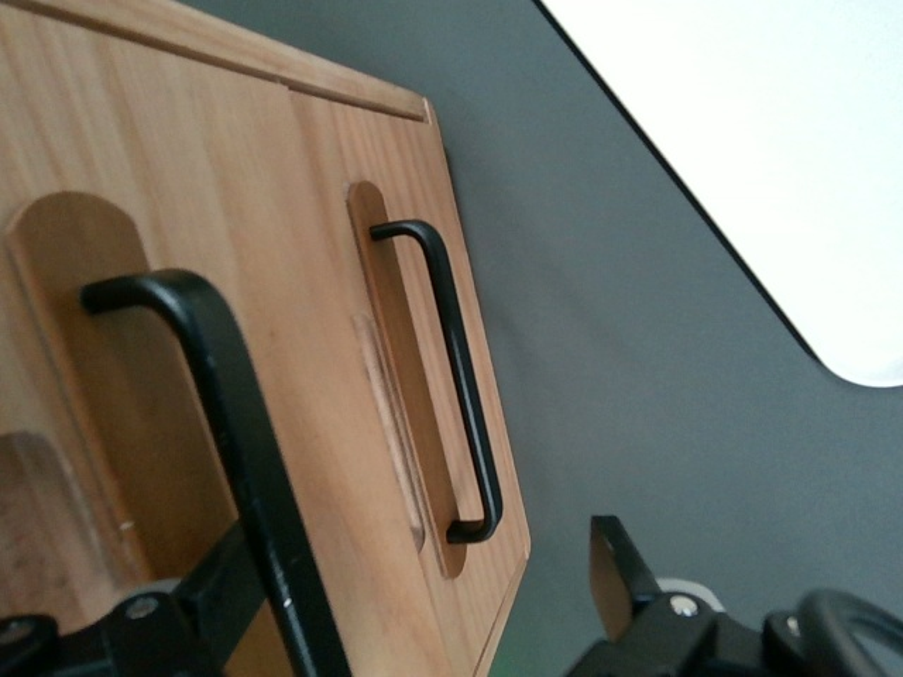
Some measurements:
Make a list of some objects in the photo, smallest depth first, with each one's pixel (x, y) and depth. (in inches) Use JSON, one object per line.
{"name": "wooden cabinet", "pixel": [136, 136], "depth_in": 5.7}
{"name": "white board", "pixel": [783, 120], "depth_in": 11.6}

